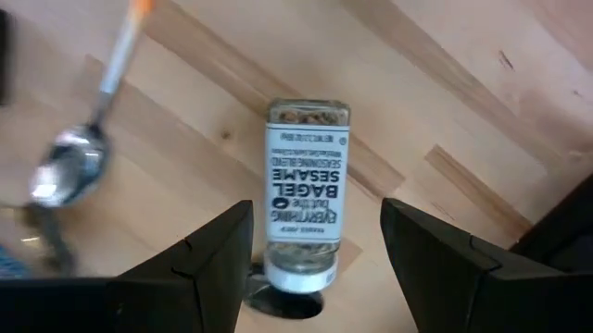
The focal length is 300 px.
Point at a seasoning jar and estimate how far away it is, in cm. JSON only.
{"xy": [306, 199], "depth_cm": 15.9}
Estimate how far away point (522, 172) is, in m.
0.197
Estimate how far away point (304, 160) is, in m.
0.153
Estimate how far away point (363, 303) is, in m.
0.227
